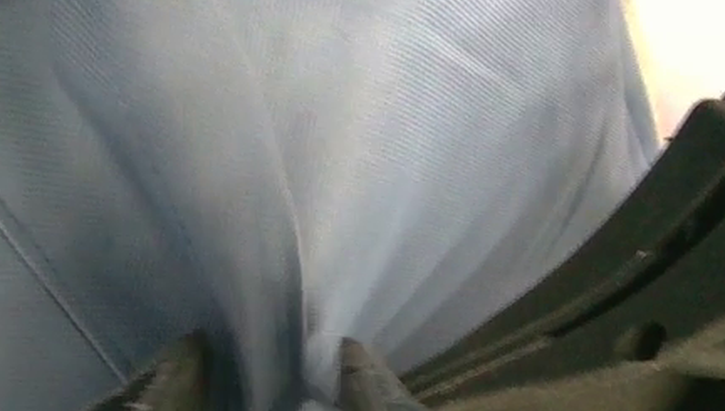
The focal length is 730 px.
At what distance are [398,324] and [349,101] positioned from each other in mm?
57

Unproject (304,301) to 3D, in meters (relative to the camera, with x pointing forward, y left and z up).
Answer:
(0.152, 0.012, -0.020)

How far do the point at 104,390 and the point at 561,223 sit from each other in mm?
141

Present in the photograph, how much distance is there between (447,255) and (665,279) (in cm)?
5.6

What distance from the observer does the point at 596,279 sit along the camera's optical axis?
15.7 centimetres

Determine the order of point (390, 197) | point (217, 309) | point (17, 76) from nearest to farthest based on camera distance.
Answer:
1. point (17, 76)
2. point (217, 309)
3. point (390, 197)

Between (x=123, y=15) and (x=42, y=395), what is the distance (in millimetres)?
70

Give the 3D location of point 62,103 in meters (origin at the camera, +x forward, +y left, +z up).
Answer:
(0.120, 0.051, 0.017)

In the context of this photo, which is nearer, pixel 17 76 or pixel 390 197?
pixel 17 76

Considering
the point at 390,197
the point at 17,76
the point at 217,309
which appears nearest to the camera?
the point at 17,76

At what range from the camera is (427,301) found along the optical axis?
0.185m

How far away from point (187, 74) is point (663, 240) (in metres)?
0.099

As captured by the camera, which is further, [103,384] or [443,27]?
[443,27]

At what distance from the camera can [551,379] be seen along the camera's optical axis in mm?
146

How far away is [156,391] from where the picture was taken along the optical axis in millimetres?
104

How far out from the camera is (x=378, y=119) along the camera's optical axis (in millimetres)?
158

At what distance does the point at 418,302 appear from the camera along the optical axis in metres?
0.183

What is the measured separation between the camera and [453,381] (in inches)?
6.25

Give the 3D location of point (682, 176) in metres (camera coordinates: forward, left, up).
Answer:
(0.155, -0.065, 0.005)

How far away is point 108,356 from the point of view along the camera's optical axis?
136 millimetres

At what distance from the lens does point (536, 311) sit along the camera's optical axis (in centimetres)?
16.1

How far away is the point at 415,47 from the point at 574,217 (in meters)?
0.091

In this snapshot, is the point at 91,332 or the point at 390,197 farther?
the point at 390,197
